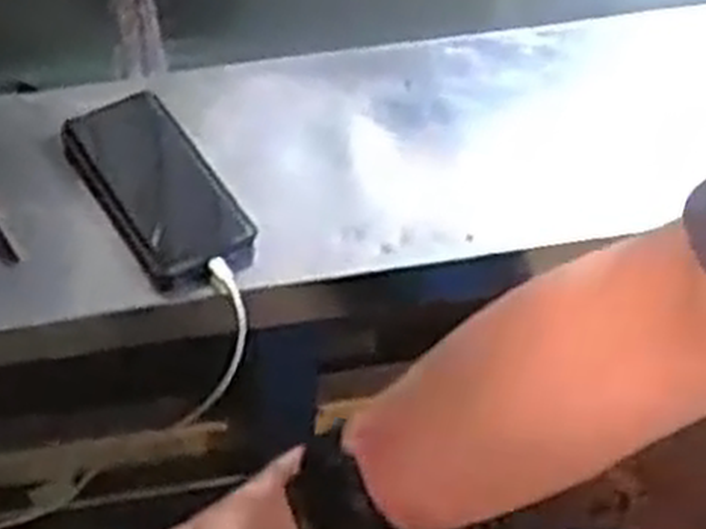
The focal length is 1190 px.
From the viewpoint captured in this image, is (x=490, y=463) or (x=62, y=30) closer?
(x=490, y=463)

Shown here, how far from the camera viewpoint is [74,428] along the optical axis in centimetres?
130.3

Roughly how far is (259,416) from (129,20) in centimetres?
50.7

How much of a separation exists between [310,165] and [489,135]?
15.0 centimetres

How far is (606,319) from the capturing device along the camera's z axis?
49.5 cm

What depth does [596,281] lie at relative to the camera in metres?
0.494

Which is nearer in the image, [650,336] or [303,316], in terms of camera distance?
[650,336]

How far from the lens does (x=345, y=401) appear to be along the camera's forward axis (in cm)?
131.9

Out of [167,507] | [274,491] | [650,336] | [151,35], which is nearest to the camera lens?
[650,336]

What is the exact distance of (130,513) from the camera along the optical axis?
56.76 inches

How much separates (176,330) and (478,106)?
1.033 ft

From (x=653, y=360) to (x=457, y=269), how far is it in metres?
0.382

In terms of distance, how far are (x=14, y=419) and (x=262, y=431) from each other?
0.918ft

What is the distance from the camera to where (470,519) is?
54.9 centimetres

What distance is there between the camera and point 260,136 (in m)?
0.938

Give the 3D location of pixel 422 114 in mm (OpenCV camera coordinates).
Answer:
(56, -122, 966)

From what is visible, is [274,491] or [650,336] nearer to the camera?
[650,336]

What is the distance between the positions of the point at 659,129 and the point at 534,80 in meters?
0.110

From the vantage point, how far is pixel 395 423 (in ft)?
1.776

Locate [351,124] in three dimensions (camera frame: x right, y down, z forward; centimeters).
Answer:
(-0.1, -11.2, 95.3)

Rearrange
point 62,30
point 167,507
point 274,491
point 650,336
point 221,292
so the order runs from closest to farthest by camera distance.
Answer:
point 650,336, point 274,491, point 221,292, point 62,30, point 167,507

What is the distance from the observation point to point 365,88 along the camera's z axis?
0.972 metres

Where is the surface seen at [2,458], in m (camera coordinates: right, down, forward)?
(-0.391, 0.217, 1.329)
